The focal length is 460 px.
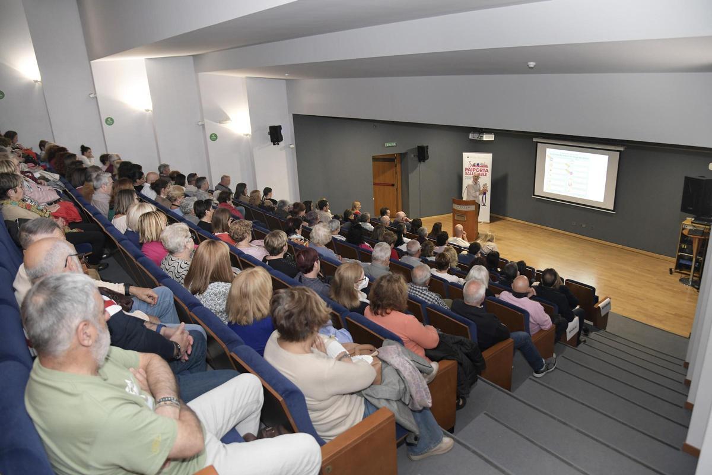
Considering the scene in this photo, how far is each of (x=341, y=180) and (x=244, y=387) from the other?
10.9 metres

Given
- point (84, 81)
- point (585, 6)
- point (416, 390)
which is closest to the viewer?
point (416, 390)

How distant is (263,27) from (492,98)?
3.58m

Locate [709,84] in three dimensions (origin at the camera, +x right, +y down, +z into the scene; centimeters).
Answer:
(349, -151, 452)

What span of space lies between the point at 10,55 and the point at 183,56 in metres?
3.30

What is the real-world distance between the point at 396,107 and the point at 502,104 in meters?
2.19

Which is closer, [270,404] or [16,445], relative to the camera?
[16,445]

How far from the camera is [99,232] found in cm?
471

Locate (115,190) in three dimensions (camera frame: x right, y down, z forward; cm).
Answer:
(-284, -55, 542)

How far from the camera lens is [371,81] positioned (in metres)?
8.47

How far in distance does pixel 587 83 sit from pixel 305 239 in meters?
3.90

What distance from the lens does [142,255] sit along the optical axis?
11.7 ft

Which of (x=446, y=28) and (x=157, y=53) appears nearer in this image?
(x=446, y=28)

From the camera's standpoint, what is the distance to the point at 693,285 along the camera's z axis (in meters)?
8.33

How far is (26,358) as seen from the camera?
164cm

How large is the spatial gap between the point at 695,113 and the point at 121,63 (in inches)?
395

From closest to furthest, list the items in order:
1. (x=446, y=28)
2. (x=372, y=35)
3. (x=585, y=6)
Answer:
1. (x=585, y=6)
2. (x=446, y=28)
3. (x=372, y=35)

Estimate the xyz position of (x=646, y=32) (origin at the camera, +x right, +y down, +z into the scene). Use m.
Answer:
(1.91, -1.35, 3.02)

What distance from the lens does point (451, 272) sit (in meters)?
5.60

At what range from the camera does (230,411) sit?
1.96 metres

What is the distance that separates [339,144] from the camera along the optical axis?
12438mm

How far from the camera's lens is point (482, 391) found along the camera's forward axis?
3463 millimetres

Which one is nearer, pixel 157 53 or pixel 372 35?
pixel 372 35
